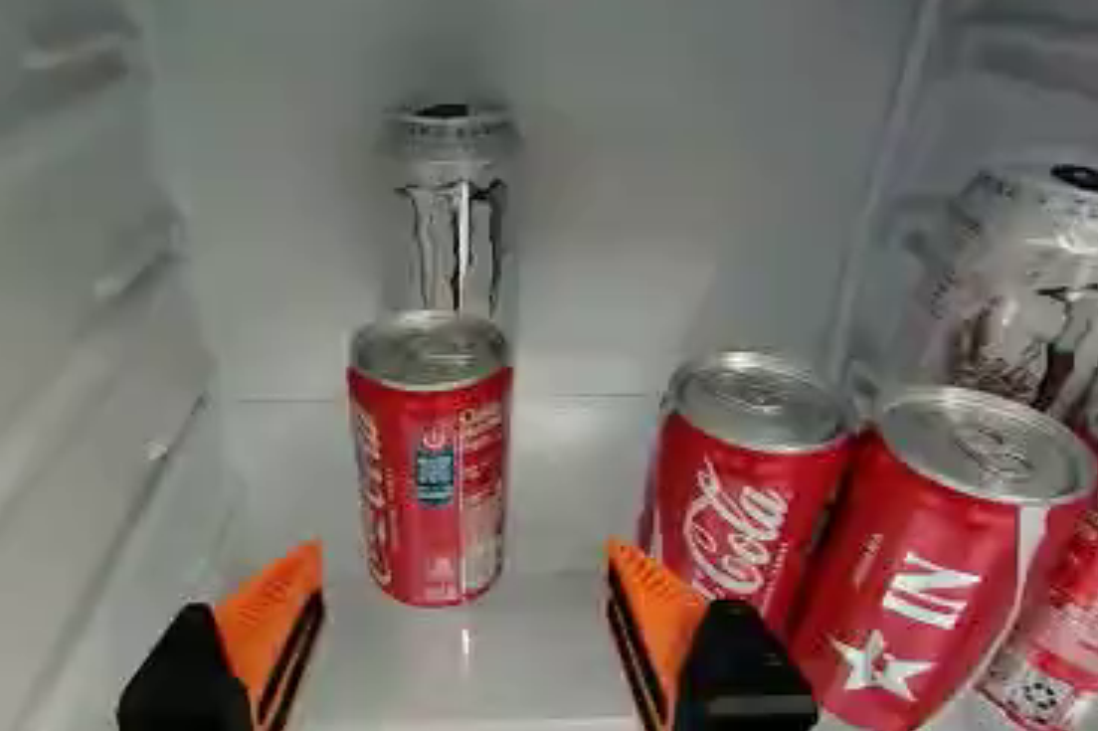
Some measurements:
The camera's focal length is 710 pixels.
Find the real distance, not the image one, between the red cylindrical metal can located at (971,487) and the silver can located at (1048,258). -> Looks like 86 millimeters.
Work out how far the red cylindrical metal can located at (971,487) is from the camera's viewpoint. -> Somewhere near 182 millimeters.
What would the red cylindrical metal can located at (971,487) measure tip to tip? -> Somewhere around 109 millimeters.
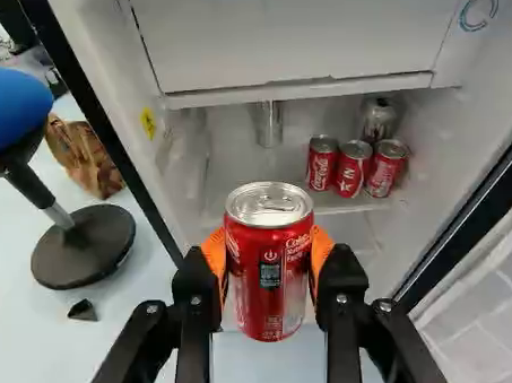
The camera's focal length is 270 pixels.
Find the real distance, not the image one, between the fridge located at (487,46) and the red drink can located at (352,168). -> Looks like 237 millimeters.
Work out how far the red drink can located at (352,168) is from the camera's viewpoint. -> Somewhere near 476 millimeters.
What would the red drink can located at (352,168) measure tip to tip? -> Somewhere around 106 millimeters.
